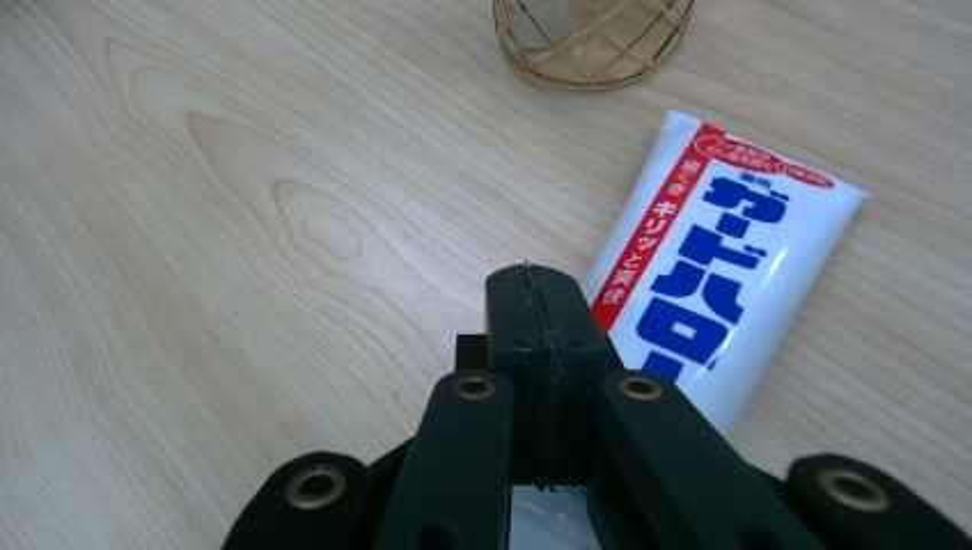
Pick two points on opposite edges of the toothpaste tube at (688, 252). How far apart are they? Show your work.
Actual size ≈ 4.8 cm
Edge pixels: (621, 214), (794, 313)
Size in the image = sqrt((794 - 621)^2 + (313 - 214)^2) = 199 px
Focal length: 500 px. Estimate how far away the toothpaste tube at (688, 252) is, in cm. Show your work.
Depth = focal length * actual size / size in the image = 500 * 4.8 / 199 = 12.1 cm
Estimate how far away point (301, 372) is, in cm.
14.3
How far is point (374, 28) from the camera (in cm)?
20.6
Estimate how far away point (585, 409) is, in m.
0.079
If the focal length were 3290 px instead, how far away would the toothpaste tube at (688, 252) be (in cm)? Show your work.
Depth = focal length * actual size / size in the image = 3290 * 4.8 / 199 = 79.4 cm
